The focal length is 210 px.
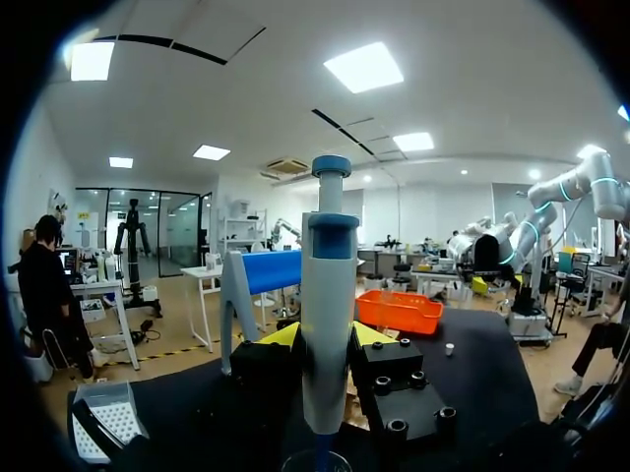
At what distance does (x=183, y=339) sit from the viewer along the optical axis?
5.443 feet

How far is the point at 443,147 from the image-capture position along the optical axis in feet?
9.378

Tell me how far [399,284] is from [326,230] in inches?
143.71

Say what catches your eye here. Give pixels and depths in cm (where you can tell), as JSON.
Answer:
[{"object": "pipette", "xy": [327, 294], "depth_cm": 8.0}, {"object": "white tip box", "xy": [107, 421]}]

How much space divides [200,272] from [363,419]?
178.9 centimetres

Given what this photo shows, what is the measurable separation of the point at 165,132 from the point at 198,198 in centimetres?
331.4

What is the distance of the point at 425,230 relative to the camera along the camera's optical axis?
4.828m

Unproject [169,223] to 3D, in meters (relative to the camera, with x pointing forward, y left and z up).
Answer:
(4.454, 4.137, 0.604)

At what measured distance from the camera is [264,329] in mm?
2188

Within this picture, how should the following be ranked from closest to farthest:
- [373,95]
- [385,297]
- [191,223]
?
[385,297] < [373,95] < [191,223]

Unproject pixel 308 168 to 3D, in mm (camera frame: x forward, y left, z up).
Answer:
(4416, 351, 1727)

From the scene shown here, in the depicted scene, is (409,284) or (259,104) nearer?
(259,104)

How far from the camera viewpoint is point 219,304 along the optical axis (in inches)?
114.64

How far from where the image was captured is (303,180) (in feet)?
16.261

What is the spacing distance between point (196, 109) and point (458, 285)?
4.863 meters

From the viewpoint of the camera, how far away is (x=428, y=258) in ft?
8.191

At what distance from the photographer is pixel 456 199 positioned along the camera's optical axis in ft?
14.255

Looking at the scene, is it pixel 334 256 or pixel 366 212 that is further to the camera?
pixel 366 212
